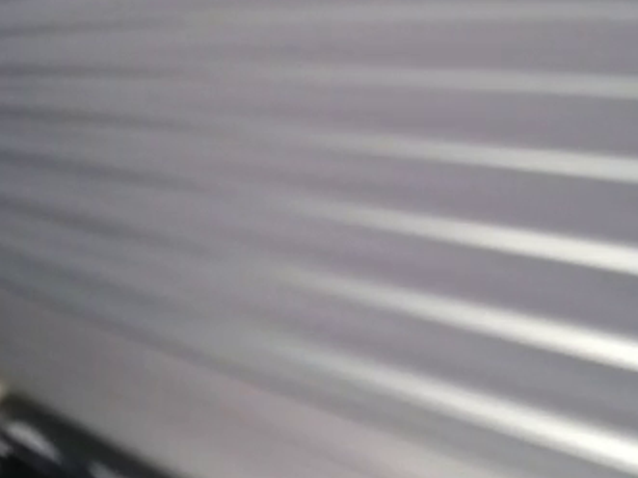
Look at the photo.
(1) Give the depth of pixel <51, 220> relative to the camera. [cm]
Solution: 9.8 centimetres
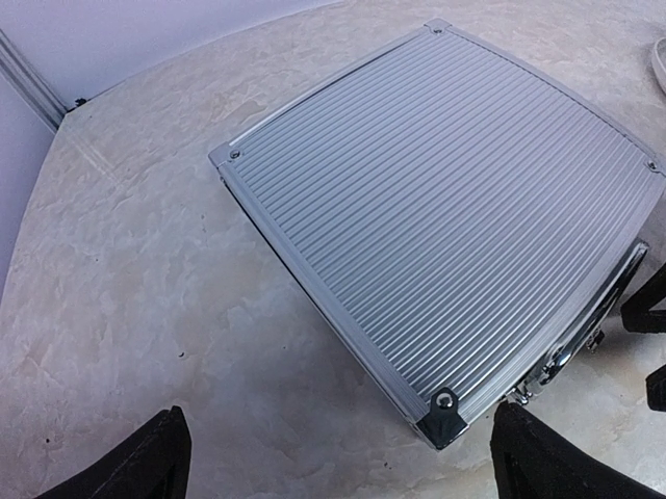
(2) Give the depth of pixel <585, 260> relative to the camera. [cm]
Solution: 13.7 centimetres
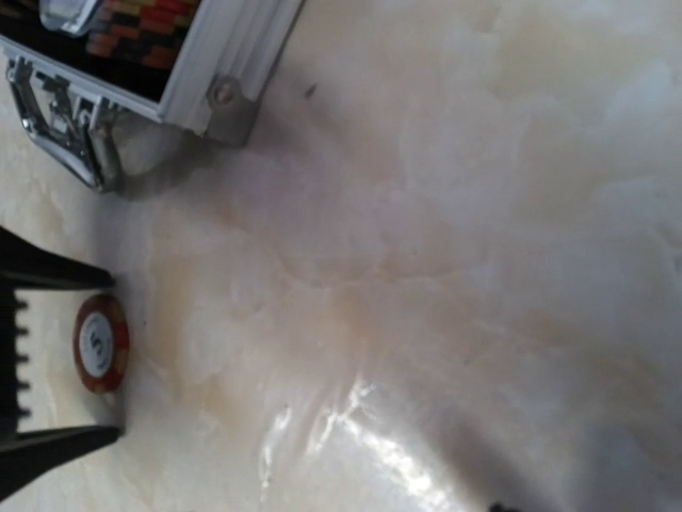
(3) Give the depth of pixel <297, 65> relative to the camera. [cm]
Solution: 16.1 centimetres
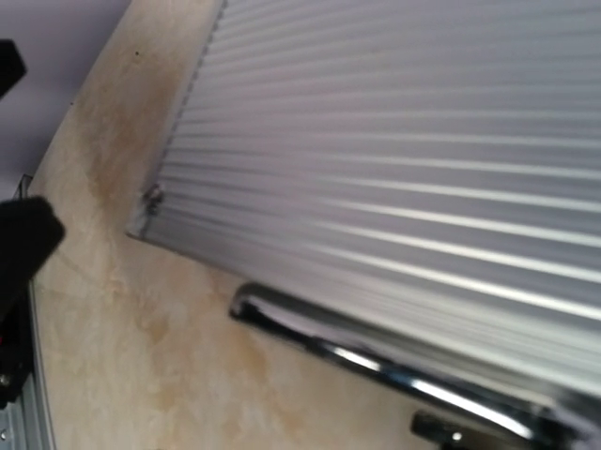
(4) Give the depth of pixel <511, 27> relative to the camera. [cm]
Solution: 7.7 centimetres
